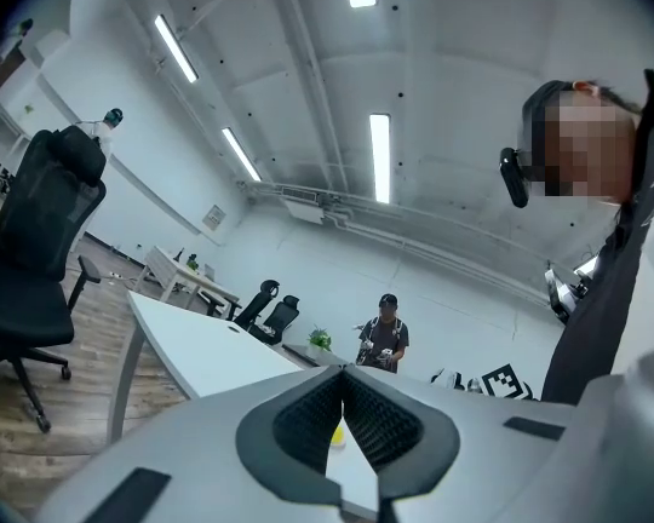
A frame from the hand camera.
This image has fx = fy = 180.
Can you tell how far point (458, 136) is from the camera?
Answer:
Close to 1.907 meters.
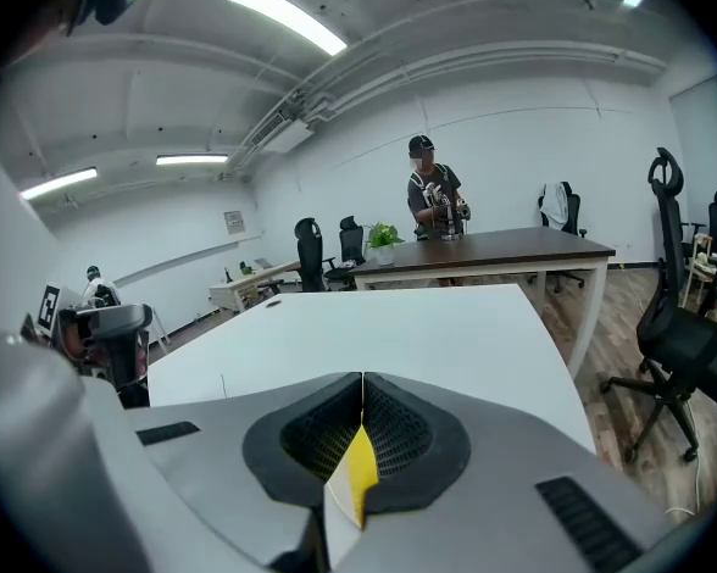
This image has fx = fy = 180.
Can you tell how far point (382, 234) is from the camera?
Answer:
Close to 0.889 meters.
